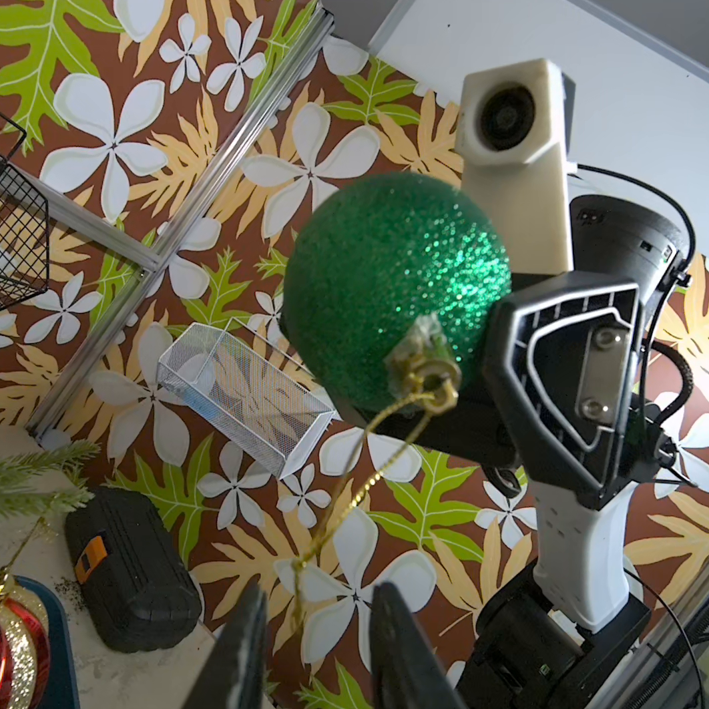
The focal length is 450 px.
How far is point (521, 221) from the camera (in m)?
0.18
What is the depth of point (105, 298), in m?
0.86
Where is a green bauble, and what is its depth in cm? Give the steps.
Pixel: (398, 250)
Opposite edges: (349, 399), (437, 180)
Span in pixels = √((437 − 349)² + (399 − 180)²) = 236 px
True span ≈ 5.2 cm
Distance from the camera = focal length × true span ÷ span in pixels = 450 × 5.2 ÷ 236 = 9.9 cm
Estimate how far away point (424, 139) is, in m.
0.81
